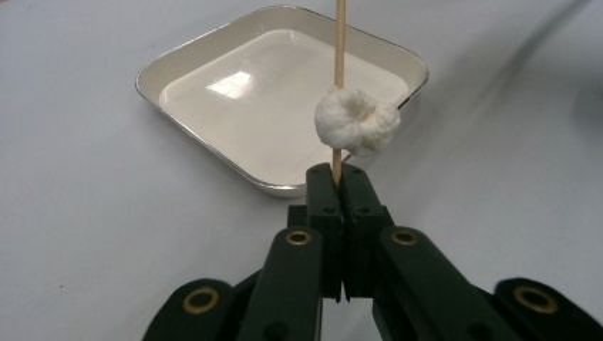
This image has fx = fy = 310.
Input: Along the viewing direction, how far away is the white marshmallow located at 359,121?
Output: 85 mm
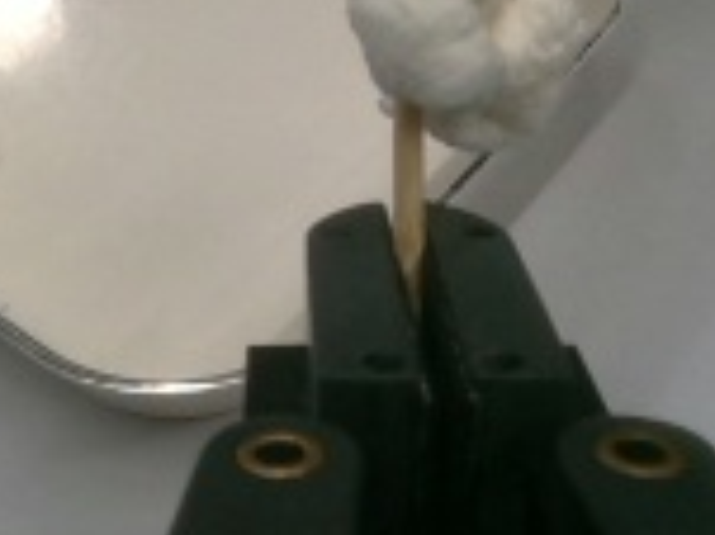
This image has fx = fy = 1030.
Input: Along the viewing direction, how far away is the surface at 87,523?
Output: 146 mm
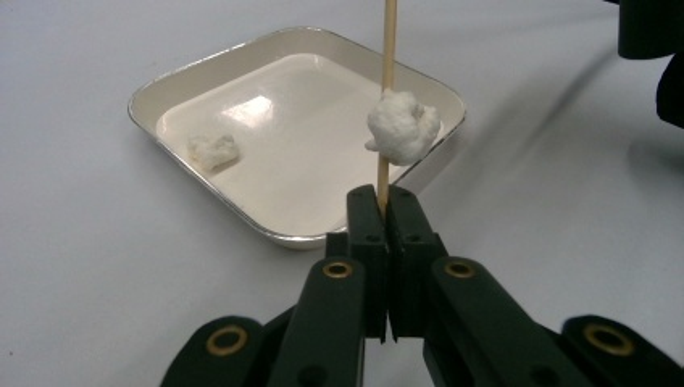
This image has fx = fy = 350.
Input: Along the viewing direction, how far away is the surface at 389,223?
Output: 89 mm
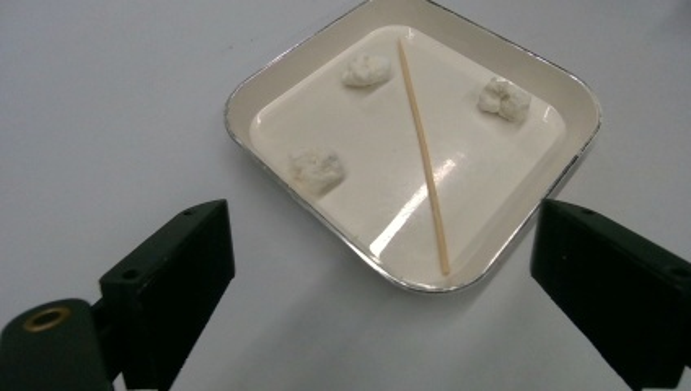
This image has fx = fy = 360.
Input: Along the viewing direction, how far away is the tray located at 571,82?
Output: 186 mm
